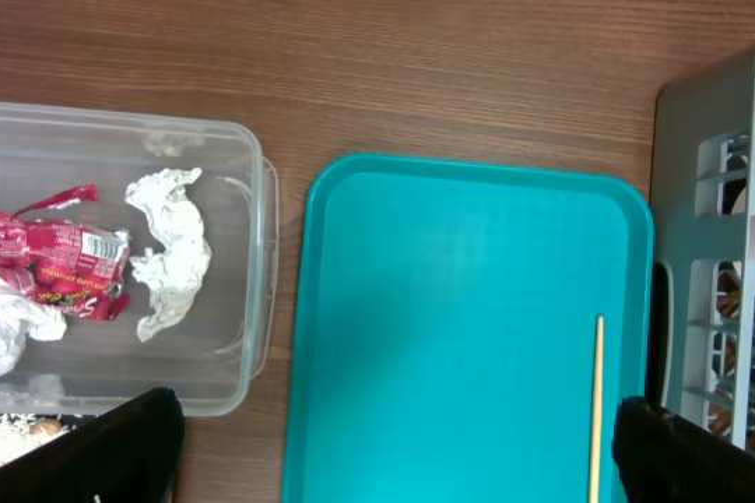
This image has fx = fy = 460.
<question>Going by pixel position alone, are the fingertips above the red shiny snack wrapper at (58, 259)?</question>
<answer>No.</answer>
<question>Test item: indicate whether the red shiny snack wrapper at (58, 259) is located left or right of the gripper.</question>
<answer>Going by the photo, left.</answer>
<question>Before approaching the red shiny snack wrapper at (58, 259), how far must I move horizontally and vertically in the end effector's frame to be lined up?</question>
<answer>You'd move 265 mm left and 85 mm down.</answer>
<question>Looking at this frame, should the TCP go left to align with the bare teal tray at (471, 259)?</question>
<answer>No.</answer>
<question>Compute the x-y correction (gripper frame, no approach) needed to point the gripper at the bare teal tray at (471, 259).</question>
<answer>It's 63 mm right and 109 mm down.</answer>
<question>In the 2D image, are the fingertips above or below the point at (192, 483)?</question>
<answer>The fingertips appear above the point at (192, 483) in the 2D image.</answer>
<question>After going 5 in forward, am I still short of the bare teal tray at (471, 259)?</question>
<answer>Yes.</answer>
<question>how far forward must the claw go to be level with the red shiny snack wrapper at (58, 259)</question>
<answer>Around 238 mm to go.</answer>
